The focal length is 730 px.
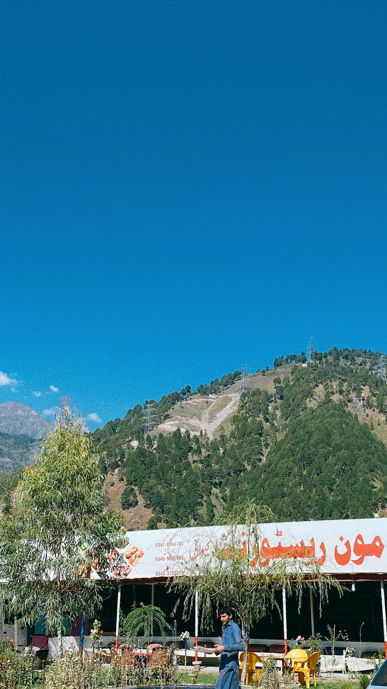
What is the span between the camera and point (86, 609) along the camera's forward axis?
67.2 feet

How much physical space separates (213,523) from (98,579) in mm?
4663

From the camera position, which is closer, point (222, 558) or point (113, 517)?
point (222, 558)

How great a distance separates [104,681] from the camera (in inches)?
507

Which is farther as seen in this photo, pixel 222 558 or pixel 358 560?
pixel 358 560

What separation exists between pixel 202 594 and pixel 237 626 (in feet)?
37.6

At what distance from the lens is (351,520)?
74.9 feet

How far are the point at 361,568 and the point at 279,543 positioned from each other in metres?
3.05

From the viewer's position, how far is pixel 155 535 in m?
26.3

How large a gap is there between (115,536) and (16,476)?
49.1 ft

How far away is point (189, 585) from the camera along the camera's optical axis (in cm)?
1887

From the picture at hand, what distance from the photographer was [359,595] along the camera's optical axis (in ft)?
82.2

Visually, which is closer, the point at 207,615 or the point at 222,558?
the point at 222,558

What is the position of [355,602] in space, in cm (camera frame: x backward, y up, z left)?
(-2505, -932, -583)

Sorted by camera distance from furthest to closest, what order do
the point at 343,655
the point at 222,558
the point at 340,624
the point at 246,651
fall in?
the point at 340,624
the point at 343,655
the point at 222,558
the point at 246,651

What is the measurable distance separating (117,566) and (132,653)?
6.97 m

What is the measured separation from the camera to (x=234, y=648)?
9.42 meters

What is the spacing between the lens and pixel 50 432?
22700 millimetres

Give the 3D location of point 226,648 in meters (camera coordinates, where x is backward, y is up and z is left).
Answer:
(-9.44, -4.12, -0.44)

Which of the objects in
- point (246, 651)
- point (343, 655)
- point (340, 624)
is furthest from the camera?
point (340, 624)

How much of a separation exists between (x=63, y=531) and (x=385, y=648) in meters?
9.79

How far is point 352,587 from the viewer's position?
75.5ft

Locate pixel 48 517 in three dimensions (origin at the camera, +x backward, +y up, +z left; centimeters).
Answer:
(-1960, -475, 396)
